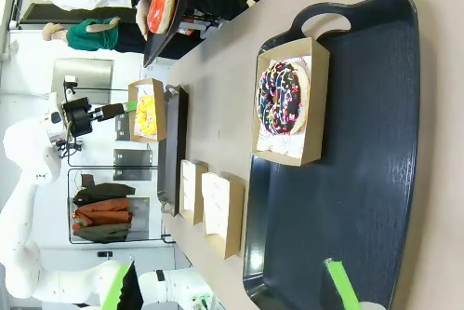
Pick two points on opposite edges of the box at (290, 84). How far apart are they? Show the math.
Actual size ≈ 15.2 cm
Opposite edges: (283, 164), (295, 41)
Size in pixels = √((295 - 283)² + (164 - 41)²) = 124 px
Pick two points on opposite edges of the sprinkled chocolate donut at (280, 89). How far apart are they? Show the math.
Actual size ≈ 9.0 cm
Opposite edges: (279, 61), (279, 134)
Size in pixels = 134 - 61 = 73 px
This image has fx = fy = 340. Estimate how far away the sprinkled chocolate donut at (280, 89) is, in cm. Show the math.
Distance from the camera = focal length · actual size / size in pixels = 340 · 9.0 / 73 = 41.9 cm
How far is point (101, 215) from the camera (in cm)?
402.9
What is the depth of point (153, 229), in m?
4.455
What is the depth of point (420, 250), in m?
0.253
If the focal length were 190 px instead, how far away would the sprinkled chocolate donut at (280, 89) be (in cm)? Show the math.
Distance from the camera = focal length · actual size / size in pixels = 190 · 9.0 / 73 = 23.4 cm
